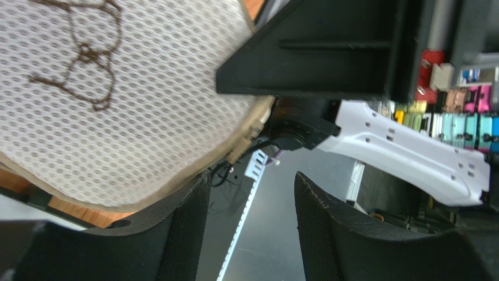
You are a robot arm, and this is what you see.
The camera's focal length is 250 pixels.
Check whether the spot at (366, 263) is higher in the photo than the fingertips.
No.
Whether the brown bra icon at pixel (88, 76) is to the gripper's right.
No.
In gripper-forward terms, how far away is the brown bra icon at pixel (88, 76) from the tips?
Looks like 1.1 in.
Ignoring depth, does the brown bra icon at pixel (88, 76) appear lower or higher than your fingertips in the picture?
In the picture, the brown bra icon at pixel (88, 76) appears higher than the fingertips.
